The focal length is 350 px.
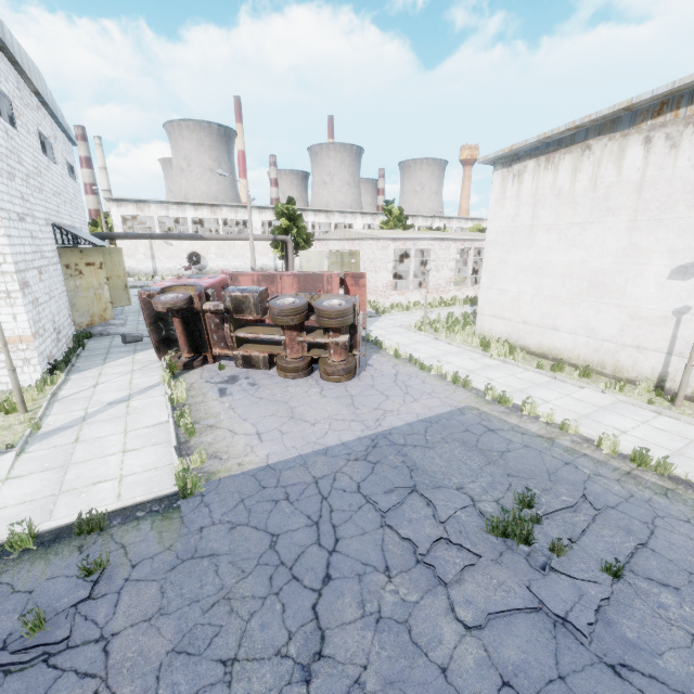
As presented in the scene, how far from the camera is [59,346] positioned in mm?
13805

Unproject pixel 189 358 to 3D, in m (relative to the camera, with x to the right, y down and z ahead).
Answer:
(-6.08, 0.44, 13.37)

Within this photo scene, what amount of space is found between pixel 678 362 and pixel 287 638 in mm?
12957

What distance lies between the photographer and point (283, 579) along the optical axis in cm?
487

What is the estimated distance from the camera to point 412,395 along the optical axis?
35.6ft

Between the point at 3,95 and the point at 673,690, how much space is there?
21.3 m

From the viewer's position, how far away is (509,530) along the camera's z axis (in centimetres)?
552

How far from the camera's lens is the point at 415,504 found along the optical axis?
6.29m

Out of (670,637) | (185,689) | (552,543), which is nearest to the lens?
(185,689)

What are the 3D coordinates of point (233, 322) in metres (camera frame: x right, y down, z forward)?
(-4.09, -0.88, 12.52)

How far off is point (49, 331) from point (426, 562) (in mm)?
14956

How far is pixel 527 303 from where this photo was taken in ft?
48.0

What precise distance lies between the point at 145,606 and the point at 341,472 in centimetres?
373

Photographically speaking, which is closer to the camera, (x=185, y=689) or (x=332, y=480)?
(x=185, y=689)

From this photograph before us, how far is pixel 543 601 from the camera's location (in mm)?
4523

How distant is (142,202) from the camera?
44.9m

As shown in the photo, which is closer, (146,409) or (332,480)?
(332,480)

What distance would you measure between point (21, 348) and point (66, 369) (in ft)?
5.66

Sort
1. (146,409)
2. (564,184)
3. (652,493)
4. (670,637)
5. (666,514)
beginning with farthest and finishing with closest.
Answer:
(564,184)
(146,409)
(652,493)
(666,514)
(670,637)

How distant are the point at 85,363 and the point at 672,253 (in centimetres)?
2052

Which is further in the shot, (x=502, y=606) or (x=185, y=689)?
(x=502, y=606)

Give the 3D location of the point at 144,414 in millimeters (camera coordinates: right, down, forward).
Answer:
(-5500, 1843, 9438)

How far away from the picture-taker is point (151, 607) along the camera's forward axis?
4488mm
